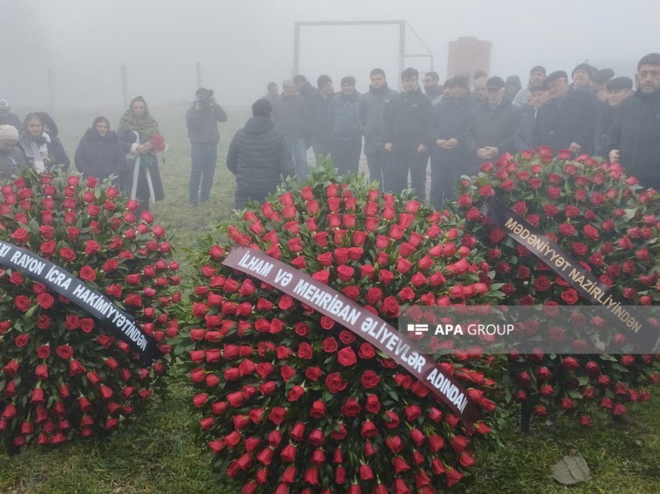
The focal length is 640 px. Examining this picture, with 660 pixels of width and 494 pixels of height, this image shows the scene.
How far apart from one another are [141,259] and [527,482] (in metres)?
2.79

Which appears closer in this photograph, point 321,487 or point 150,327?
point 321,487

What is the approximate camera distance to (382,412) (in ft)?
9.71

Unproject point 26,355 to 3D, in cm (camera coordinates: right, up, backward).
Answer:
(-173, -62, -365)

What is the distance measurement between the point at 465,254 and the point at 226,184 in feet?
39.1

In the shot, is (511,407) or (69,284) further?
(511,407)

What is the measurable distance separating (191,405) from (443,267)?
1495 mm

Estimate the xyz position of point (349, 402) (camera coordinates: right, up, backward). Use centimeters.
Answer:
(9, -69, -286)

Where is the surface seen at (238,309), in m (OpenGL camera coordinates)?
(-0.44, -0.30, -3.08)

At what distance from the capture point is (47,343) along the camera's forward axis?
3.67 m

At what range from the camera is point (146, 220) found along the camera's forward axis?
4364 mm

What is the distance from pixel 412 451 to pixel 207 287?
1.31m

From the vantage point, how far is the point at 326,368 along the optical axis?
9.72 ft

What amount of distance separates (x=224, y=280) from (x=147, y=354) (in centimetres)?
101

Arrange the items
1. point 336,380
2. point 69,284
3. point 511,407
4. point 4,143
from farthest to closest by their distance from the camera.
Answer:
1. point 4,143
2. point 511,407
3. point 69,284
4. point 336,380

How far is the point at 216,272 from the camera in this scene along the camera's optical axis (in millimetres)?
3374

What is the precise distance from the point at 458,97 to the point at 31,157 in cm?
636

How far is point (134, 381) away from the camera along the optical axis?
13.1 ft

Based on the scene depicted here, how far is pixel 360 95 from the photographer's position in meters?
11.7

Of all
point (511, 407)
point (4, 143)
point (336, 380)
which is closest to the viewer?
point (336, 380)

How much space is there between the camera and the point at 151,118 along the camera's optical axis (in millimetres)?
10926

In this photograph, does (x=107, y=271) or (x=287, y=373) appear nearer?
(x=287, y=373)

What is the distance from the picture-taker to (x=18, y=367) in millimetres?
3662
